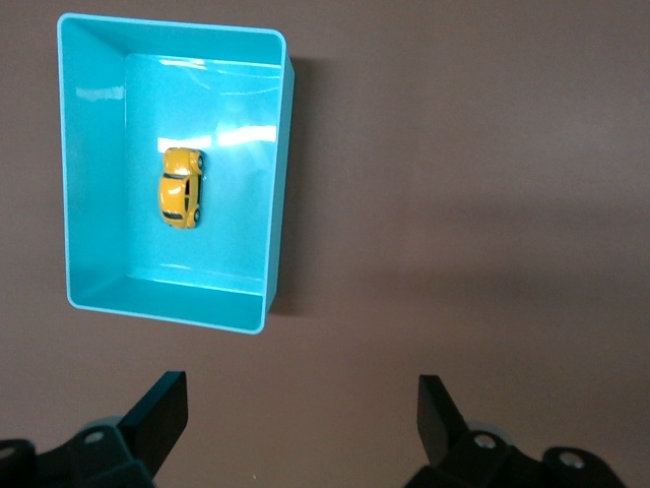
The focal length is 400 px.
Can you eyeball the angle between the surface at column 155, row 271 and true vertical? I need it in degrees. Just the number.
90
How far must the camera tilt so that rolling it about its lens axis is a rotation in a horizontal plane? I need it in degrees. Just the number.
12
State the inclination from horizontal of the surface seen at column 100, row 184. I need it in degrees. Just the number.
84
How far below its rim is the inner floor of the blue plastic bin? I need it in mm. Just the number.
94
